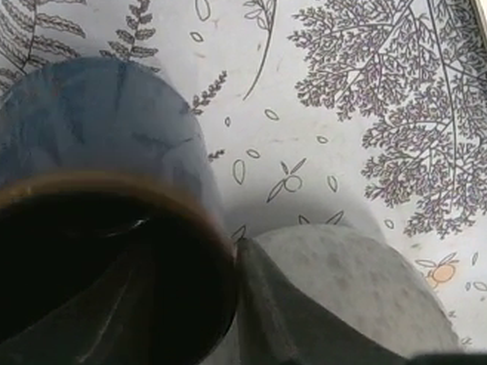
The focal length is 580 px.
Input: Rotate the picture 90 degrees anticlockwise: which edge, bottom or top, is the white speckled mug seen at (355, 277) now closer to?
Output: top
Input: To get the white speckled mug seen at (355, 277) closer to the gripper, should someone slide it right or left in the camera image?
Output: left
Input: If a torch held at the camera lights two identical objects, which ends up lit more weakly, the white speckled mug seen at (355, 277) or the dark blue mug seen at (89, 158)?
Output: the white speckled mug
